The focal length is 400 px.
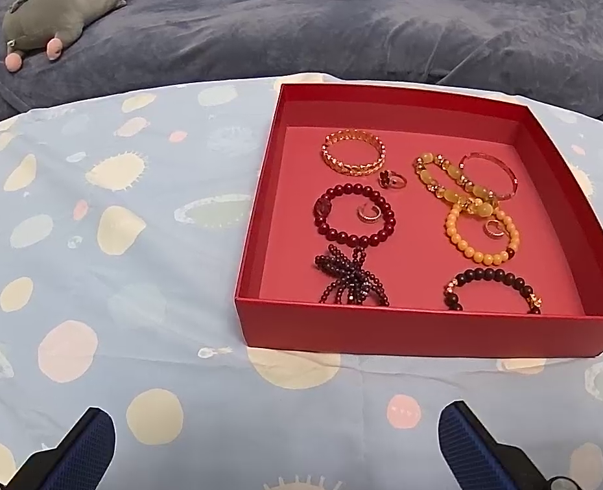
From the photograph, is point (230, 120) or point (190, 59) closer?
point (230, 120)

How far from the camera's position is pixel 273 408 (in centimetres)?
20.1

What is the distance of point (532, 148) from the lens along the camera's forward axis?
12.74 inches

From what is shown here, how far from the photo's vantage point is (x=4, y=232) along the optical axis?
304 mm

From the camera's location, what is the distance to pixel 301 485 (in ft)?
0.57

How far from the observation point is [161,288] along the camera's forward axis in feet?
0.83

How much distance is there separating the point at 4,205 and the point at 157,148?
0.17 meters

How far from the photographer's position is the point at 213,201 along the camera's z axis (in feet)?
1.03

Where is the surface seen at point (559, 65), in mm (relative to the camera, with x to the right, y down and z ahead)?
(629, -455, 754)

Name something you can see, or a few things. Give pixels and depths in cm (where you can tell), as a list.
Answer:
- black bead bracelet (493, 290)
- red tray (428, 336): 19.9 cm
- dark red bead bracelet (353, 222)
- grey plush toy (58, 8): 75.0 cm
- orange bead bracelet (480, 238)
- gold bracelet (353, 152)

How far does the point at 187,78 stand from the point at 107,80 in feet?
0.65

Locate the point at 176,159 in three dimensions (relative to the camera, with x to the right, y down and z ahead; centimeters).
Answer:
(-11.5, -8.2, 35.5)

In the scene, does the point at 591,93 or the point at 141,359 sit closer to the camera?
the point at 141,359

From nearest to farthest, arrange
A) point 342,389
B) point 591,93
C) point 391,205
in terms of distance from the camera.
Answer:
1. point 342,389
2. point 391,205
3. point 591,93

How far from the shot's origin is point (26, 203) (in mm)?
328

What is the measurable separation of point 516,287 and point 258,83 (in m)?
0.36

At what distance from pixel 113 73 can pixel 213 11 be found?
0.29 metres

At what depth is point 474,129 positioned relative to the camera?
35.9 cm
